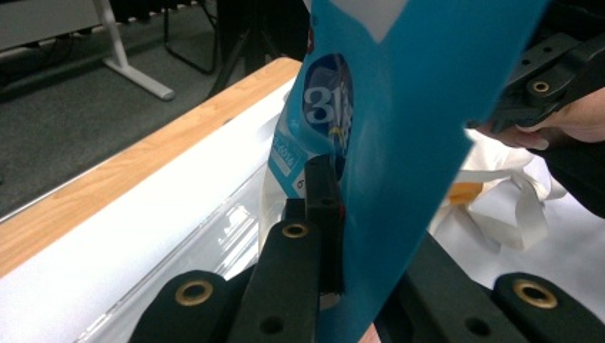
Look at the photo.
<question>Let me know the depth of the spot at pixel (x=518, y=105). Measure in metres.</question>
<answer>0.140 metres</answer>
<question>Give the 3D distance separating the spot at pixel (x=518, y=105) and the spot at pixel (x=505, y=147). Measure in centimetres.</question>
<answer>26.5 centimetres</answer>
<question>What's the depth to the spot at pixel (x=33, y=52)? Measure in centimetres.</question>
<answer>163.1 centimetres</answer>
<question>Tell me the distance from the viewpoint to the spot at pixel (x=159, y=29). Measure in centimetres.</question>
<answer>200.2 centimetres</answer>
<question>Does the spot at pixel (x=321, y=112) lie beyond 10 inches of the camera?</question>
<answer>No</answer>
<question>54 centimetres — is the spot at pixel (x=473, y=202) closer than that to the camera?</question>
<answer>Yes</answer>
